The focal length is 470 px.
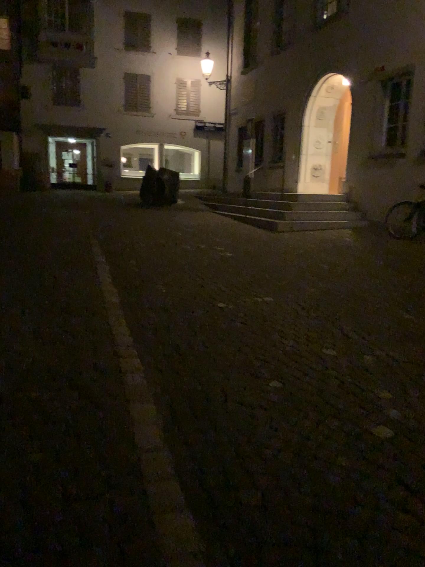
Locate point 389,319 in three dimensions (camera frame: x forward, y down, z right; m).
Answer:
(4.27, 0.38, 1.61)

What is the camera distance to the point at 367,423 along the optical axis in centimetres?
252

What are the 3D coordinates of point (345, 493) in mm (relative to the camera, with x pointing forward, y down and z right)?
(1934, 888, 549)

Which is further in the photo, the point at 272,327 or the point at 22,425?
the point at 272,327

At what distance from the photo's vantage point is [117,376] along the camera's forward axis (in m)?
2.91

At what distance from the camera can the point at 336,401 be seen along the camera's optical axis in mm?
2748

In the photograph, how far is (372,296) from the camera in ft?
16.1

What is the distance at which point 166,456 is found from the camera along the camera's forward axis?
2.16 m

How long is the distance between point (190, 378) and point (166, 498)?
111cm

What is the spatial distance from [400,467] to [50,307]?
9.99 feet

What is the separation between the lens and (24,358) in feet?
9.99

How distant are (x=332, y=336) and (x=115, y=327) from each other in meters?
1.74

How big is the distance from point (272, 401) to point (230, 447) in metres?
0.54

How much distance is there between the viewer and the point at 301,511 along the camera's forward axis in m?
1.85

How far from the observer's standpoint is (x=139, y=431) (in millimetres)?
2332

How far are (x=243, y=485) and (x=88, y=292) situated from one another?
299 centimetres

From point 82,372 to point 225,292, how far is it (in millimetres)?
2178

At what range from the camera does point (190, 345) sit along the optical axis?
11.5ft

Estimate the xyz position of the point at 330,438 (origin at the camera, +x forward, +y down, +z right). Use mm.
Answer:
(2367, 809, 594)
